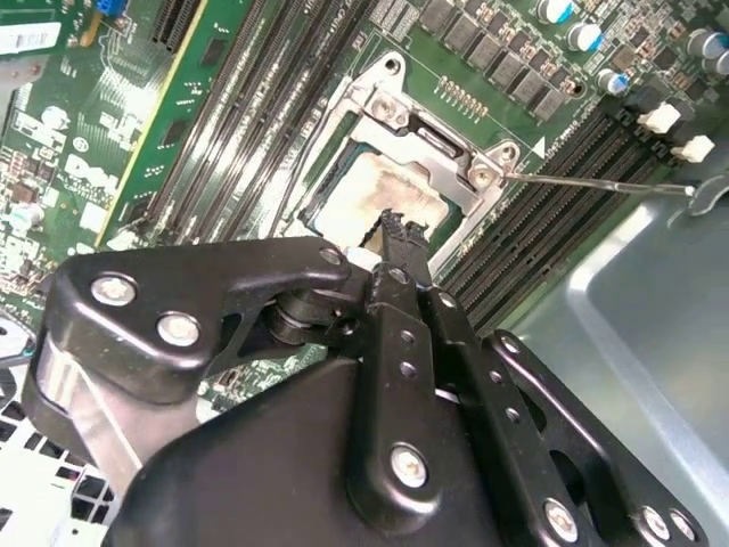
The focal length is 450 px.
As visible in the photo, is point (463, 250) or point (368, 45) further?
point (463, 250)

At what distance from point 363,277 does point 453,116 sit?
82 millimetres

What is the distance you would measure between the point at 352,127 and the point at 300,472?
13.3 cm

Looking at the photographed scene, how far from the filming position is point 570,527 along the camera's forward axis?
0.065 metres

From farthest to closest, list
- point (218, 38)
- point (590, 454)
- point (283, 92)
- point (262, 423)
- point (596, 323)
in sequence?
point (596, 323)
point (283, 92)
point (218, 38)
point (590, 454)
point (262, 423)

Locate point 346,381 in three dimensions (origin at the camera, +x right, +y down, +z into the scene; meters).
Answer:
(-0.003, 0.020, 0.082)

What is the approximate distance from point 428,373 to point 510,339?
4.7cm

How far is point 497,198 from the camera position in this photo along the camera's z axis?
184 mm

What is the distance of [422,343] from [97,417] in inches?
2.31

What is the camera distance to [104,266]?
7.3cm

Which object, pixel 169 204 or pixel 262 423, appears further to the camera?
pixel 169 204

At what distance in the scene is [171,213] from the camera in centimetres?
18.1

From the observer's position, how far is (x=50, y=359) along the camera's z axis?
69 millimetres

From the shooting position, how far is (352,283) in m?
0.117

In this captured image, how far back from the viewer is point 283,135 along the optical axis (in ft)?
0.553

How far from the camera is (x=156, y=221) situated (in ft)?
0.597

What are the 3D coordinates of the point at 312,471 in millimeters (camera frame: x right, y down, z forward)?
(-7, 28, 63)

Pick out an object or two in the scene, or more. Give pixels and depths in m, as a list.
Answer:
- thin locking lever [592,181]: 0.167 m
